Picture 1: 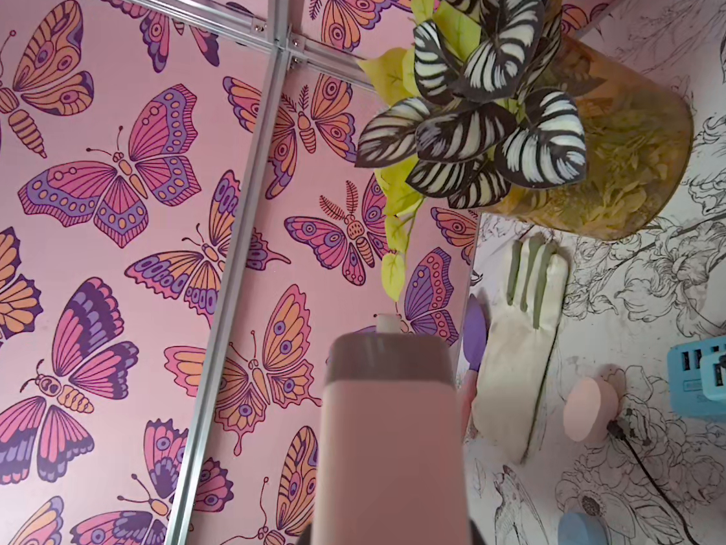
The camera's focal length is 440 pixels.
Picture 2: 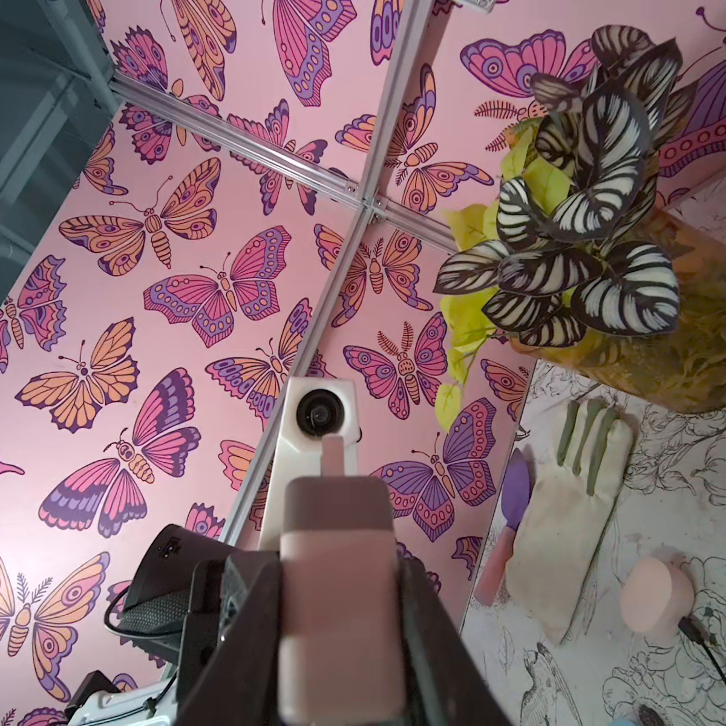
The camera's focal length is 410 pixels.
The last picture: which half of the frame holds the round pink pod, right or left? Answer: Right
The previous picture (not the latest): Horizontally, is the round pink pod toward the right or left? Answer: Right
